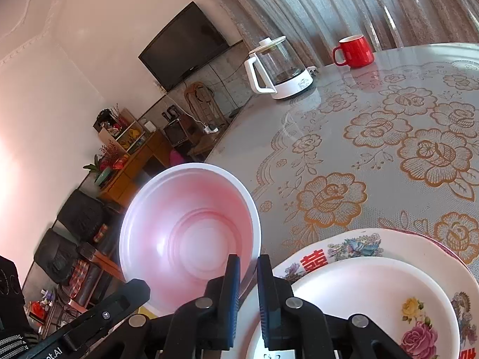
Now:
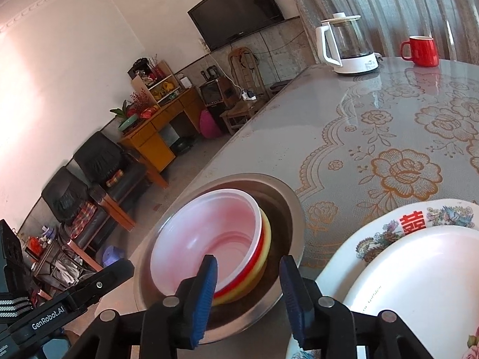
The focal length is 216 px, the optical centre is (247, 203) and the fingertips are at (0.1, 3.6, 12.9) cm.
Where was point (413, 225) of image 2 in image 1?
[314, 263]
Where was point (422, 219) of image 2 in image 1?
[323, 256]
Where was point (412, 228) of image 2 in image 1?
[313, 267]
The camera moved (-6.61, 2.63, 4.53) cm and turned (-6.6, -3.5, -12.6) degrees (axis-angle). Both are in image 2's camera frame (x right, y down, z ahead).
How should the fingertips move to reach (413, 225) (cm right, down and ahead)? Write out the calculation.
Same point in image 1: (314, 263)
Lens distortion: too large to triangulate
Depth: about 12.2 cm
Right of the camera: about 12.1 cm
Down from the camera: about 1.6 cm
Offset = (right, down, depth) - fingertips = (12.1, 1.6, 12.2) - (0.1, 3.6, 12.9) = (12.0, -2.0, -0.7) cm
Would the fingertips close on that exact spot? no
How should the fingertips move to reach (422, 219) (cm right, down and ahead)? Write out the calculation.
Same point in image 1: (323, 256)
Lens distortion: too large to triangulate
Depth: about 12.0 cm
Right of the camera: about 12.9 cm
Down from the camera: about 1.2 cm
Offset = (right, down, depth) - fingertips = (12.9, 1.2, 12.0) - (0.1, 3.6, 12.9) = (12.8, -2.4, -0.9) cm
Would the fingertips close on that exact spot? no
